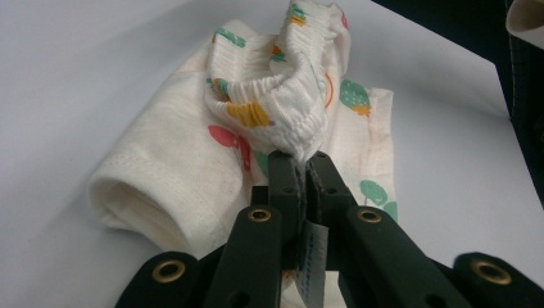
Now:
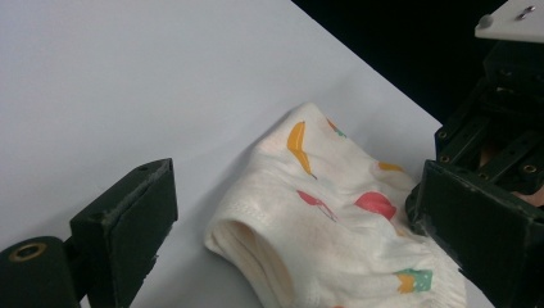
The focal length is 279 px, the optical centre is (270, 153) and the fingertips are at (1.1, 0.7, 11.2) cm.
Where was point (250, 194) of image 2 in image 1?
[135, 140]
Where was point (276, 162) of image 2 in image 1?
[183, 90]
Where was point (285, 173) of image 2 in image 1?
[193, 104]
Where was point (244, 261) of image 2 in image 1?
[158, 228]
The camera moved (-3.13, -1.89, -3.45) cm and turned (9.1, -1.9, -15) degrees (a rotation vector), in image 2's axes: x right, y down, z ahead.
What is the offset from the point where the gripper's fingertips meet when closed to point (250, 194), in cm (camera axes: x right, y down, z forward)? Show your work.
In image 1: (135, 140)
Lens distortion: small
Corrected for the turn = (135, 140) rotated by (-9.1, 1.9, 15) degrees = (149, 151)
Parallax in x = 149 − 250 = -101 px
Pixels from centre = 149 − 270 = -121 px
Depth = (focal length × move right − pixels from centre × move ahead) ÷ parallax = (279 × (-3.13) − (-121) × (-3.45)) ÷ (-101) = (-873.27 − 417.45) ÷ (-101) = -1290.72 ÷ (-101) = 12.8 cm
Right of the camera = (x − centre x) × depth ÷ focal length = (250 − 270) × 12.8 ÷ 279 = -0.9 cm
Down from the camera = (y − centre y) × depth ÷ focal length = (194 − 153) × 12.8 ÷ 279 = 1.9 cm
Offset = (right, down, depth) − fingertips = (-0.9, 1.9, 12.8) − (1.1, 0.7, 11.2) = (-2.0, 1.2, 1.6) cm
Between the fingers? maybe
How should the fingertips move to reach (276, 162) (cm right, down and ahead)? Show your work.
In image 1: (183, 90)
Lens distortion: small
Corrected for the turn = (183, 90) rotated by (-9.1, 1.9, 15) degrees = (208, 117)
Parallax in x = 208 − 276 = -68 px
Pixels from centre = 208 − 270 = -62 px
Depth = (focal length × move right − pixels from centre × move ahead) ÷ parallax = (279 × (-3.13) − (-62) × (-3.45)) ÷ (-68) = (-873.27 − 213.9) ÷ (-68) = -1087.17 ÷ (-68) = 16.0 cm
Right of the camera = (x − centre x) × depth ÷ focal length = (276 − 270) × 16.0 ÷ 279 = 0.3 cm
Down from the camera = (y − centre y) × depth ÷ focal length = (162 − 153) × 16.0 ÷ 279 = 0.5 cm
Offset = (right, down, depth) − fingertips = (0.3, 0.5, 16.0) − (1.1, 0.7, 11.2) = (-0.8, -0.2, 4.8) cm
Between the fingers? no
